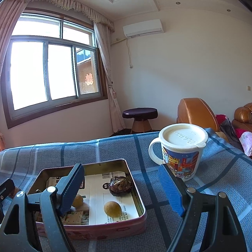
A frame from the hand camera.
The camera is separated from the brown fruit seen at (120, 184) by 195 millimetres.
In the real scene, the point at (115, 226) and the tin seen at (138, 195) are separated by 55 millimetres, point to point.
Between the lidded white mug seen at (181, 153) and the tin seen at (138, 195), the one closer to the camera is the tin.
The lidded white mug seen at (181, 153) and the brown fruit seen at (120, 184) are 119 millimetres apart.
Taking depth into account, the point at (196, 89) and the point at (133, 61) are 1368 millimetres apart.
